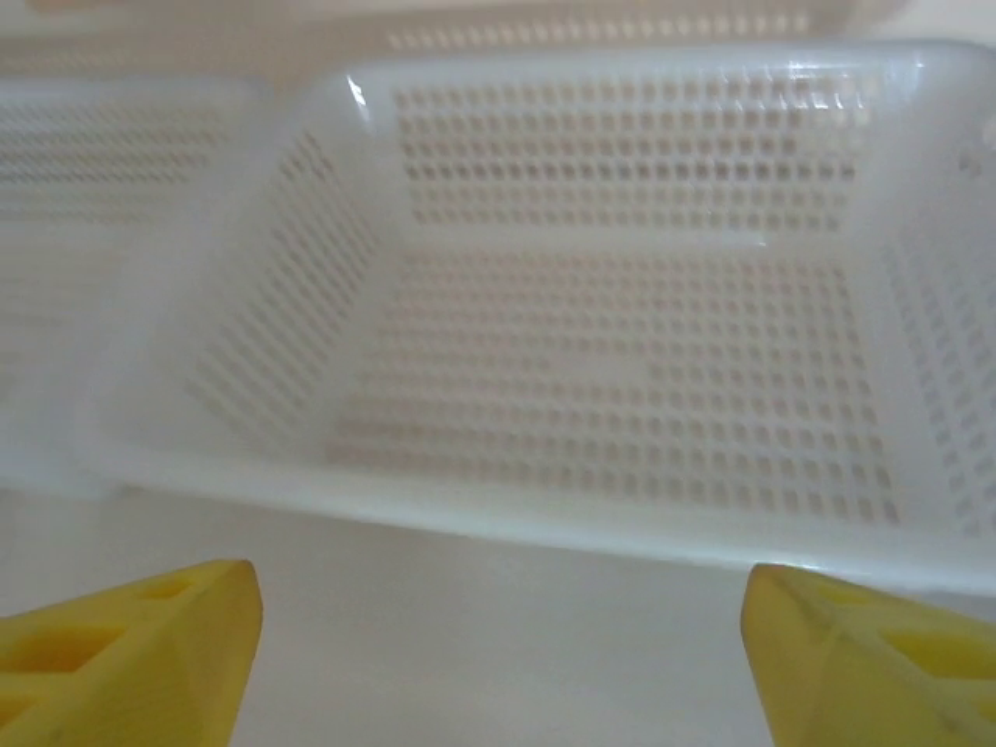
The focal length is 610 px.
Input: am i left of the perforated white basket near column 645, row 302
(yes/no)
Output: yes
Input: Would the gripper still be short of the perforated white basket near column 645, row 302 after advancing 10 cm in the direction it points? (yes/no)
Output: yes
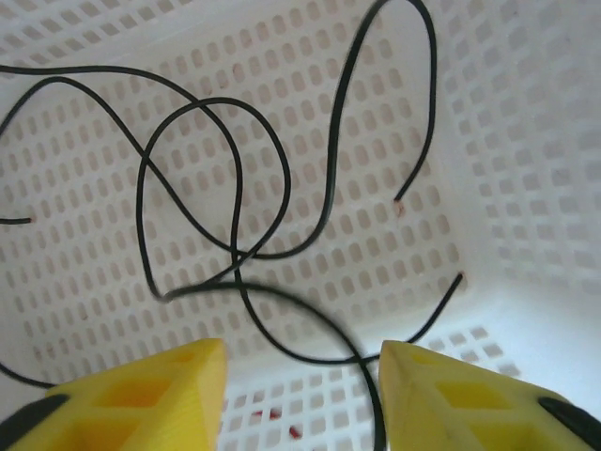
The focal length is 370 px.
Input: am i left of the perforated white basket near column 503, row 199
(yes/no)
Output: yes
Input: Would the gripper still be short of the perforated white basket after advancing 10 cm in the direction it points? (yes/no)
Output: no
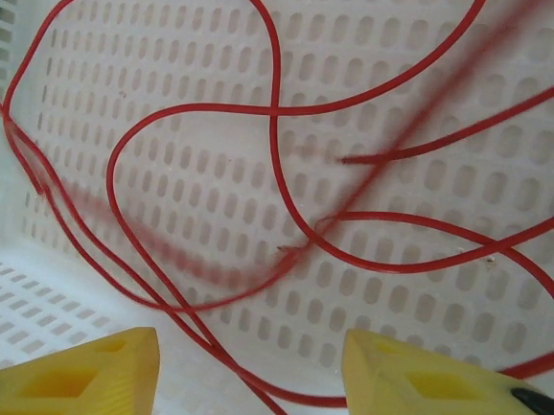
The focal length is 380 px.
Input: am i left of the perforated white basket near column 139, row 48
(yes/no)
Output: no
Input: Would the gripper still be short of the perforated white basket after advancing 21 cm in the direction it points? (yes/no)
Output: no
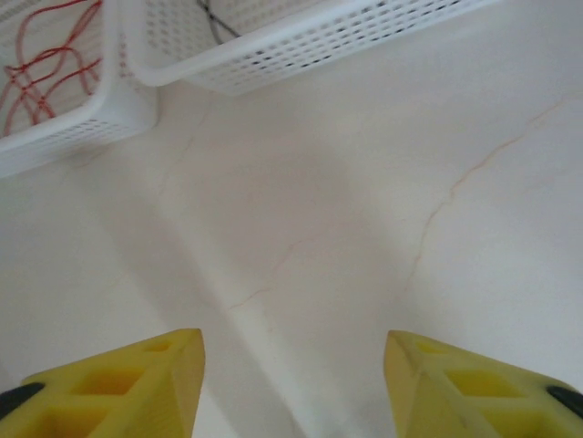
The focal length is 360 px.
Input: am i left of the basket near column 120, row 109
(yes/no)
Output: no
Input: Would the gripper still be short of the basket near column 120, row 109 after advancing 40 cm in the direction it points? (yes/no)
Output: no
